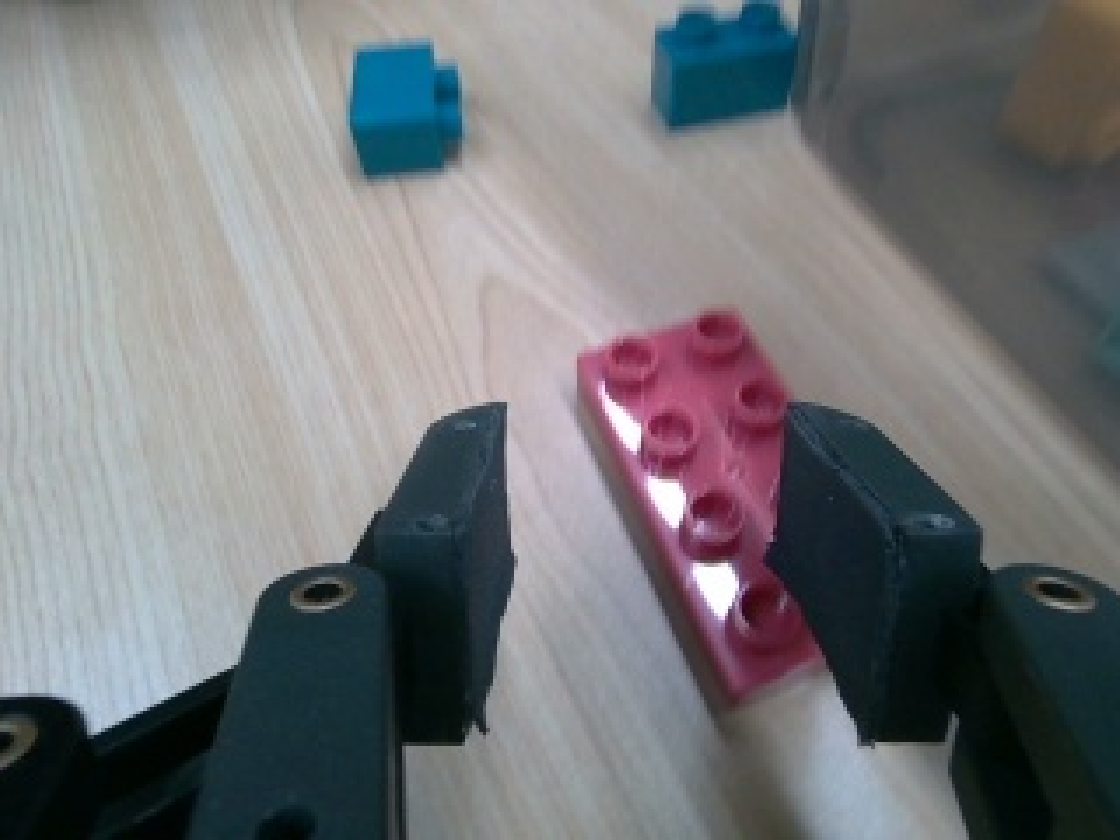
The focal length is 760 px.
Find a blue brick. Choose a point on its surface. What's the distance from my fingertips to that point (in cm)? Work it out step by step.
Where the fingertips would meet: at (641, 478), depth ≈ 11.2 cm
Blue brick: at (407, 124), depth ≈ 17.0 cm
Forward = object depth − fingertip depth = 17.0 − 11.2 = 5.8 cm
Right of the fingertips ≈ -4.8 cm
Down from the fingertips ≈ -7.5 cm
Distance = √(forward² + right² + down²) = √(5.8² + (-4.8)² + (-7.5)²) = 10.6 cm
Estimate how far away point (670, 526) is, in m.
0.10
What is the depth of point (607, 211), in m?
0.17
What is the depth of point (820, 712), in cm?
10.7
